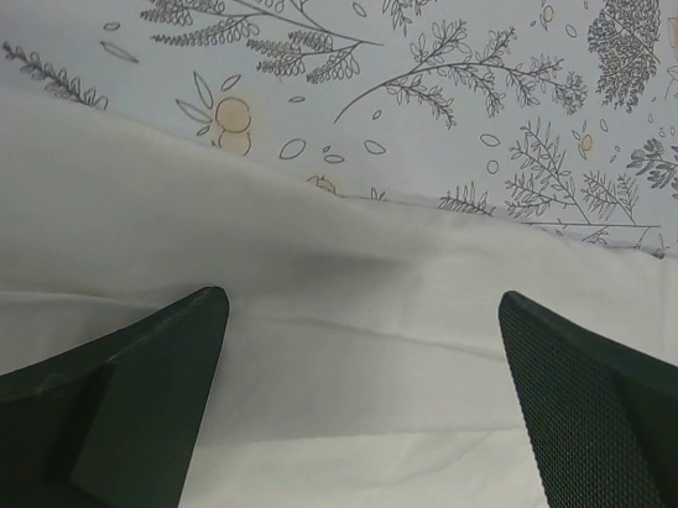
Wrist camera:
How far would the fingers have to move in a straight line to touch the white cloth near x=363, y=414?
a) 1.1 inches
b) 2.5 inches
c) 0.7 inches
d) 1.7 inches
b
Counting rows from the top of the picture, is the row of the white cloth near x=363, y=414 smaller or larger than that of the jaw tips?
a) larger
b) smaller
a
